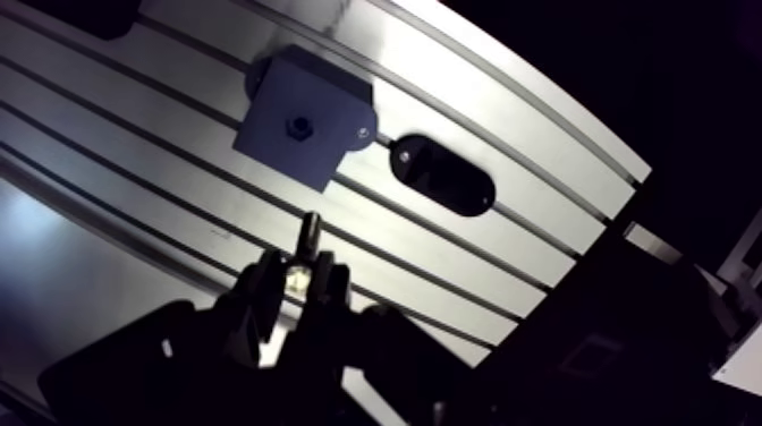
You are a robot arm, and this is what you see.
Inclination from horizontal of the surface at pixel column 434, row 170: 15 degrees
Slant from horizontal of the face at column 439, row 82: 0 degrees
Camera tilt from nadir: 29 degrees
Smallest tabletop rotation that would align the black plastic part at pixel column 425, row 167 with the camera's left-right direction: 31 degrees
